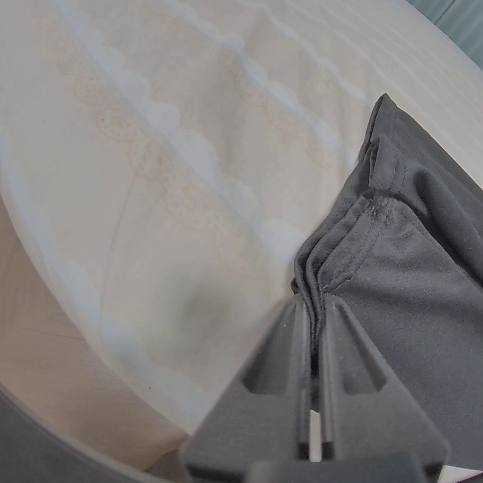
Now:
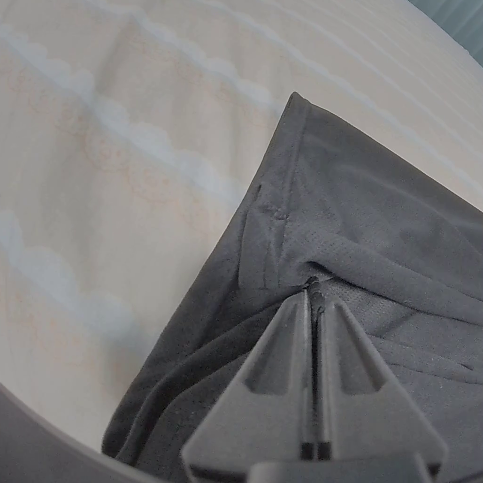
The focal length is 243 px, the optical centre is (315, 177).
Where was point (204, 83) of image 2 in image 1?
[318, 72]
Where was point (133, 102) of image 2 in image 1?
[269, 67]
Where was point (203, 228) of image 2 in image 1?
[319, 161]
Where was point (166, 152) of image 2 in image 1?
[295, 106]
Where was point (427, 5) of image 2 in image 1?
[481, 58]
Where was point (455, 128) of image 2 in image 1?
out of view
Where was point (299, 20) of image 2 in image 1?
[380, 48]
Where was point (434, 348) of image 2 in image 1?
[481, 313]
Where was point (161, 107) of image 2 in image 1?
[289, 77]
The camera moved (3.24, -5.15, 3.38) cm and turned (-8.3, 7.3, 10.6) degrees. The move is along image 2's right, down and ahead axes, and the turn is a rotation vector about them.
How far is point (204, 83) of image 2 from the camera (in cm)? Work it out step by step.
Same point in image 1: (318, 72)
Lens distortion: too large to triangulate
Depth ≈ 14.5 cm
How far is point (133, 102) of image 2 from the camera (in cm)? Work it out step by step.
Same point in image 1: (269, 67)
Lens distortion: too large to triangulate
Depth ≈ 11.4 cm
